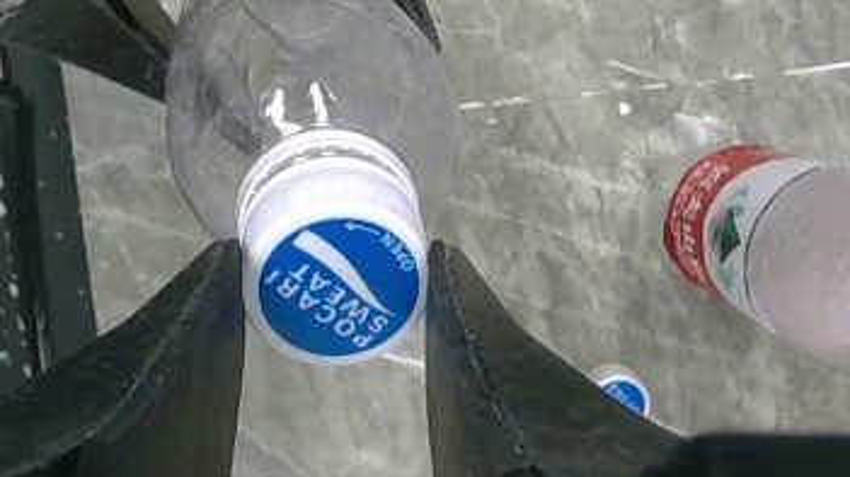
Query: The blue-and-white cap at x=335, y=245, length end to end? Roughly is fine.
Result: 4 centimeters
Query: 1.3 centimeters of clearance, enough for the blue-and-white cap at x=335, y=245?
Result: No
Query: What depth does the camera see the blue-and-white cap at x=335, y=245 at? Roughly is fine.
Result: 14 centimeters
